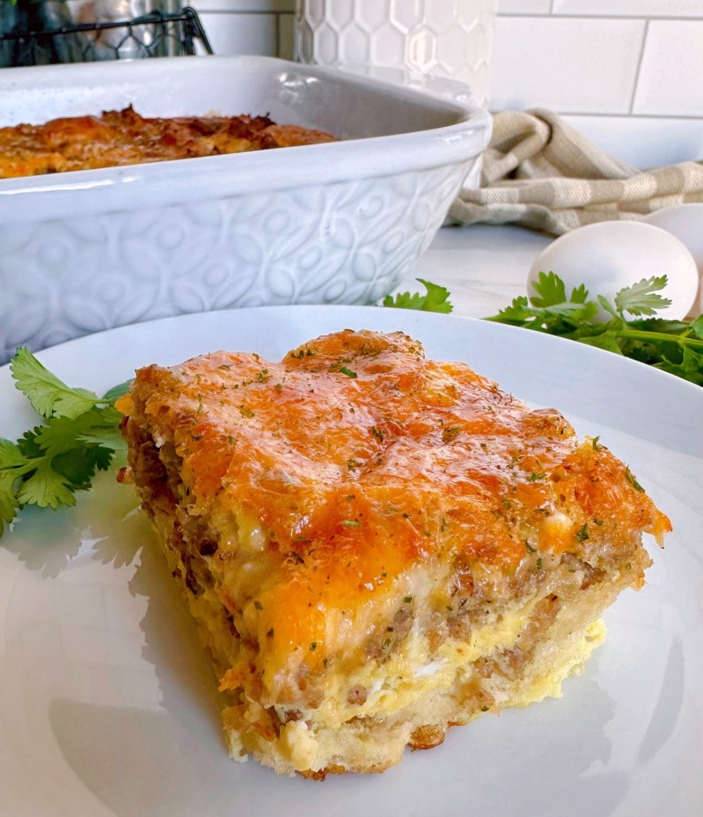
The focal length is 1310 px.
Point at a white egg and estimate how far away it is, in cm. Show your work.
Pixel: (621, 262)
Edges: (540, 252), (697, 272)
Span in the image = sqrt((697 - 540)^2 + (272 - 252)^2) = 158 px
Real span ≈ 4.9 cm
Distance = focal length * real span / span in the image = 1310 * 4.9 / 158 = 40.6 cm
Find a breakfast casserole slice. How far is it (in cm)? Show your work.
Pixel: (375, 542)
Edges: (123, 473), (608, 604)
Span in the image = sqrt((608 - 123)^2 + (604 - 473)^2) = 502 px
Real span ≈ 10.6 cm
Distance = focal length * real span / span in the image = 1310 * 10.6 / 502 = 27.7 cm
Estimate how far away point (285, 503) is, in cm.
26.9
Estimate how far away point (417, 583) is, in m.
0.264
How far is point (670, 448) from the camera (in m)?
0.329
